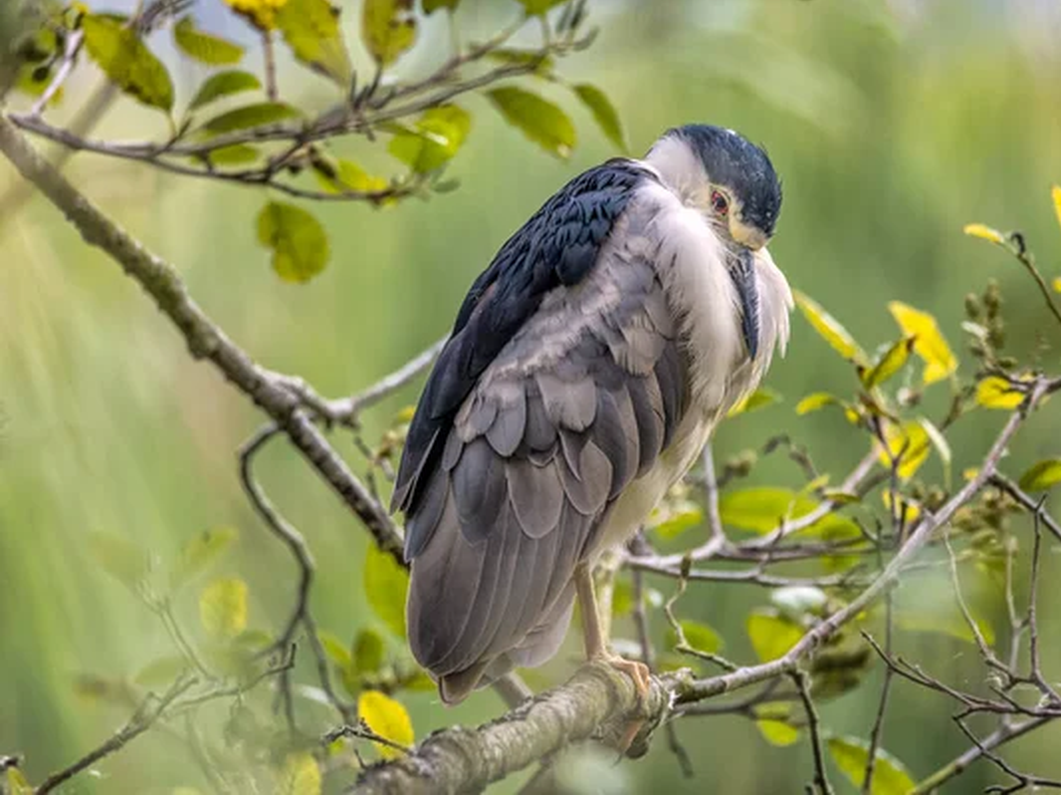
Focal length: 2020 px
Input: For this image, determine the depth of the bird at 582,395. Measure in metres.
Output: 1.36
